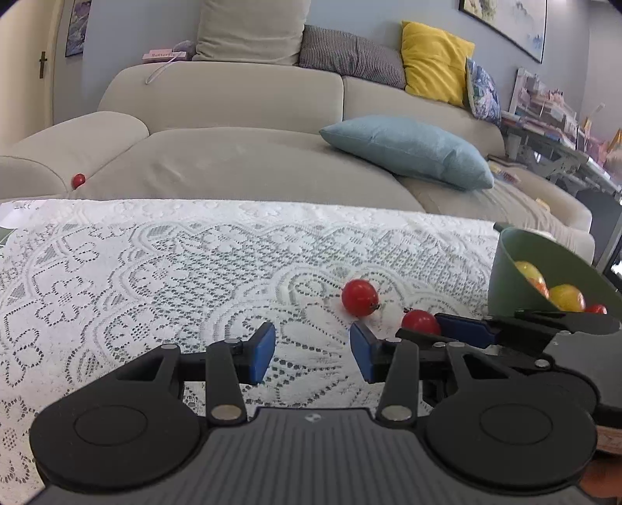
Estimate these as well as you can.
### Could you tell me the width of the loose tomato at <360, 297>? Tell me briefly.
roughly 0.030 m

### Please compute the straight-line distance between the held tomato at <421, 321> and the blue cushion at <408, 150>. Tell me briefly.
Approximately 0.549 m.

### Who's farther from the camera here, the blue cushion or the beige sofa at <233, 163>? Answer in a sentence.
The blue cushion is the farther one.

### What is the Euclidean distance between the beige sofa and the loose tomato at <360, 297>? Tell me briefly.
Close to 0.414 m.

